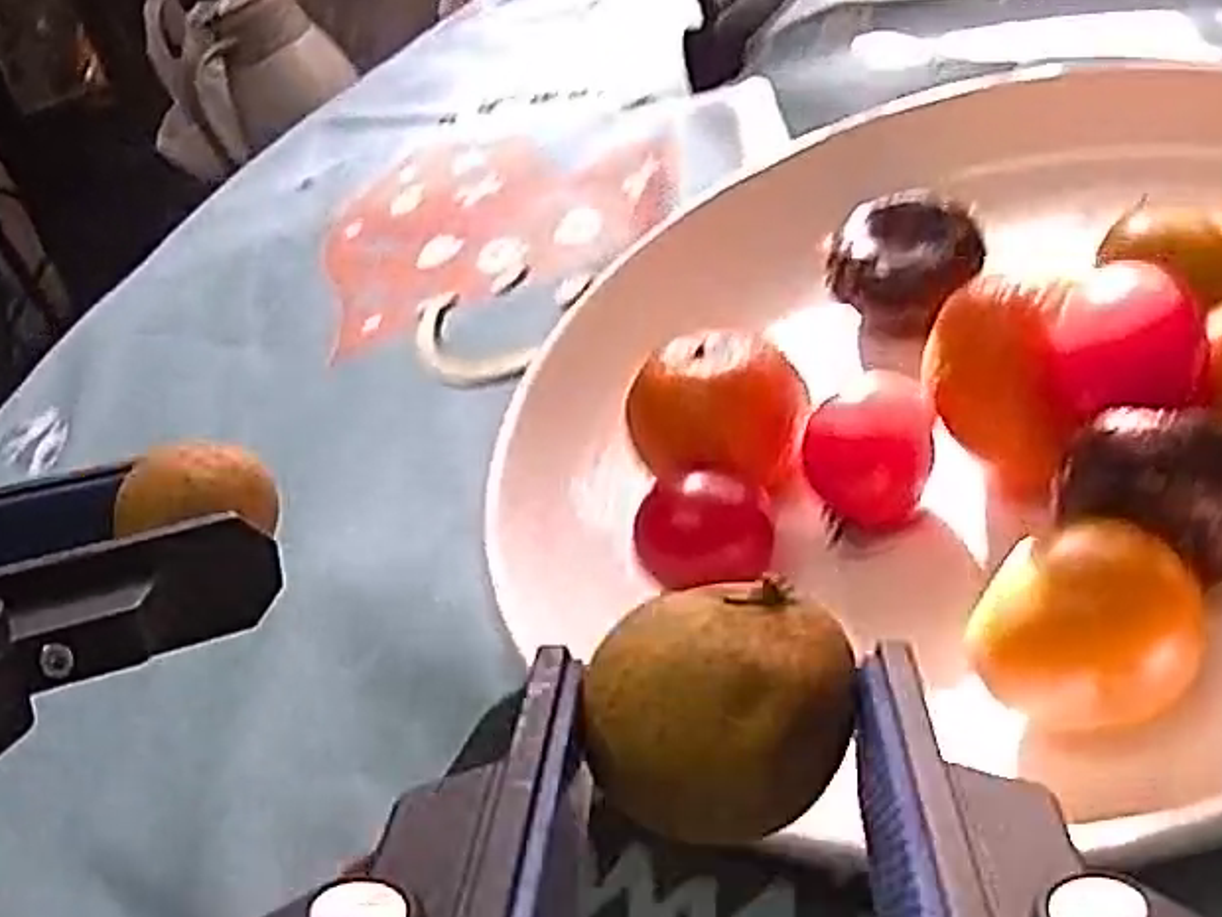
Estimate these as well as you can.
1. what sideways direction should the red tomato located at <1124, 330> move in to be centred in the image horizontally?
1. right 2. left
2
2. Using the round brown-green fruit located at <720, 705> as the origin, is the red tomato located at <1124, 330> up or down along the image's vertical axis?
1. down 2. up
2
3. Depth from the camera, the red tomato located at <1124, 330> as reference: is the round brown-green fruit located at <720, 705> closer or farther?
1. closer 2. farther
1
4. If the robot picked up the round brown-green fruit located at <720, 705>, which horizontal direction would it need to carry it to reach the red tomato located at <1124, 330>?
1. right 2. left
1
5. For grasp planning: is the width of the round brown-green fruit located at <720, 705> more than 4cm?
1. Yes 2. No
2
